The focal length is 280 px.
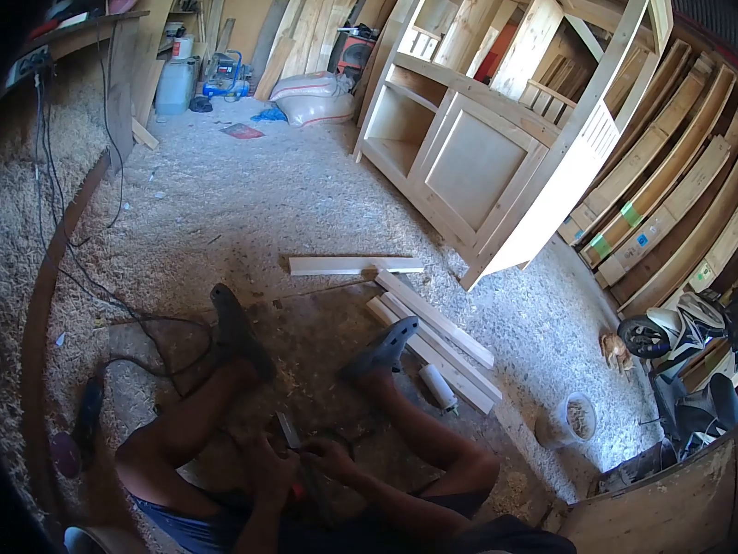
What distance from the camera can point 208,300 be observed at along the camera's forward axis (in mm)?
771

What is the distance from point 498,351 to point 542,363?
27.6 cm

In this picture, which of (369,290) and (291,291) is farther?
(369,290)

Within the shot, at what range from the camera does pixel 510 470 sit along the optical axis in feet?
2.216

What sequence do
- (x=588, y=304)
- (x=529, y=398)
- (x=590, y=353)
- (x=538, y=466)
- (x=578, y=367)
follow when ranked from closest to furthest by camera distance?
(x=538, y=466), (x=529, y=398), (x=578, y=367), (x=590, y=353), (x=588, y=304)

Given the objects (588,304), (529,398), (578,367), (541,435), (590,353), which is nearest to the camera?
(541,435)

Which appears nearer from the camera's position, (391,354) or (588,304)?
(391,354)

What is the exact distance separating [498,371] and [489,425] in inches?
10.41

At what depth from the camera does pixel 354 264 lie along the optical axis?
1069 mm

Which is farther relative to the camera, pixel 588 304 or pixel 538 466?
pixel 588 304

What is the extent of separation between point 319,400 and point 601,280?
101.30 inches

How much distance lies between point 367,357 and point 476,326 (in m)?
0.578

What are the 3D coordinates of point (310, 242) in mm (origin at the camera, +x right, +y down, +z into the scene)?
(-228, -134, 1078)

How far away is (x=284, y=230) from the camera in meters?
1.071

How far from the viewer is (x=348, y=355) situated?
82.2 cm

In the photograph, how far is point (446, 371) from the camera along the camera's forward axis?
872mm

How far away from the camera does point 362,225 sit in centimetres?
126.5

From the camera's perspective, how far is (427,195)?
129.6cm

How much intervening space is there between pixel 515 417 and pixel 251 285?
105.3 centimetres

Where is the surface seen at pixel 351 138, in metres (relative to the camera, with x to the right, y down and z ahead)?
(-0.154, -1.100, 2.069)

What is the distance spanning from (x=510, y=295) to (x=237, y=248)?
1.276m

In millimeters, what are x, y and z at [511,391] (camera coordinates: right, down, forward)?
(547, 450, 937)

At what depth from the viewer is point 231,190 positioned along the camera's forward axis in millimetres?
1138
